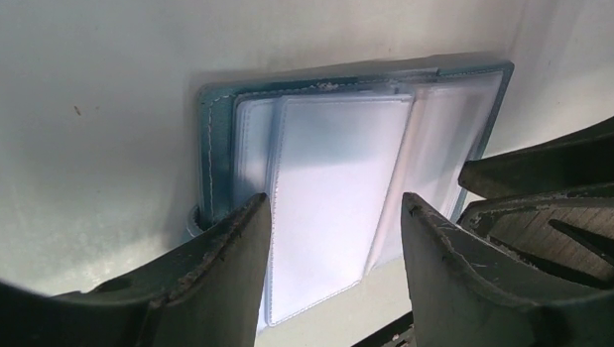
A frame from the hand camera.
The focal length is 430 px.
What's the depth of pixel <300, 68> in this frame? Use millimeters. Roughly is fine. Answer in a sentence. The camera is 141 mm from pixel <300, 68>.
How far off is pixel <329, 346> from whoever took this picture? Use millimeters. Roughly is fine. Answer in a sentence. It's 244 mm away.
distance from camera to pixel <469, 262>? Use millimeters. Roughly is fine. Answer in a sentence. That's 84 mm.
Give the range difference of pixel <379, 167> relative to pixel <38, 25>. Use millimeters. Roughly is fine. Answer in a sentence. Pixel <379, 167> is farther by 74 mm.
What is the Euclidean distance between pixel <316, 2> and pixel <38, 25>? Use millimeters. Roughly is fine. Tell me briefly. Straight line: 75 mm.
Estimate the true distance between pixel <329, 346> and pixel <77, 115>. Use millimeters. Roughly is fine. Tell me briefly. Roughly 188 mm.
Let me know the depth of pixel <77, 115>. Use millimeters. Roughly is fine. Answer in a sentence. The depth is 111 mm.
